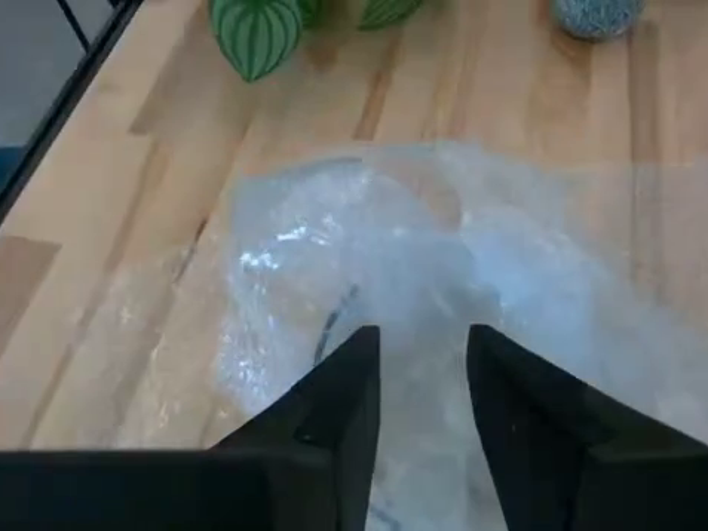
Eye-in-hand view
<question>I'd like the distance from the camera to the point at x=512, y=387.</question>
<answer>About 0.077 m.</answer>
<question>How far away does the point at x=210, y=306 sit from the point where this was shot?</question>
<answer>About 0.276 m.</answer>
<question>Which of the point at x=322, y=203 and the point at x=578, y=417 is at the front, depth-wise?</question>
<answer>The point at x=578, y=417.</answer>
<question>What's the as-the-crow-flies distance from the point at x=70, y=239 to the point at x=322, y=203?</question>
<answer>About 0.161 m.</answer>
<question>What depth would a depth sensor at the camera report for the point at x=401, y=79?</question>
<answer>About 0.331 m.</answer>
<question>Checking: how far is the point at x=28, y=324 from my camera right now?</question>
<answer>About 0.288 m.</answer>
